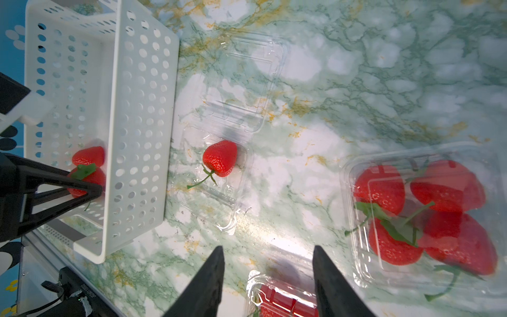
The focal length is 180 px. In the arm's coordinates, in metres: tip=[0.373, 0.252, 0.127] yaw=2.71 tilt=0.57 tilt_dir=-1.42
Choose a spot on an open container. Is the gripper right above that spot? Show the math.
Open container: at (227, 217)
Where the gripper would land: (297, 203)
Gap right in the image ≈ -0.096 m
Gap up in the image ≈ -0.029 m
Image right, in the arm's axes = (cos(yaw), sin(yaw)) = (cos(2.71), sin(2.71)) = (-0.908, 0.418)
Image up, in the arm's axes = (-sin(yaw), cos(yaw)) = (-0.418, -0.908)
Move = gap right × image right + gap up × image up = -0.096 × (-0.908, 0.418) + (-0.029) × (-0.418, -0.908) = (0.099, -0.014) m
Goal = tip + move = (0.373, 0.252) + (0.099, -0.014) = (0.472, 0.238) m
Length of the move = √(0.099² + (-0.014)²) = 0.100 m
Lined up (within 0.02 m)? 0.100 ≥ 0.02, so no
